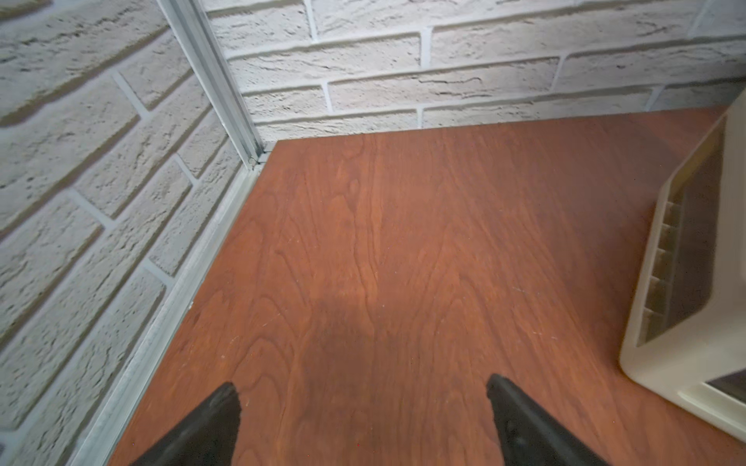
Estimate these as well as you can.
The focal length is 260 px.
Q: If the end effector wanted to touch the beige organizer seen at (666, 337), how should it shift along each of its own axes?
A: right: 171 mm; down: 25 mm; forward: 47 mm
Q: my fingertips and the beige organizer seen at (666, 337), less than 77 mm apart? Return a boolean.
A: false
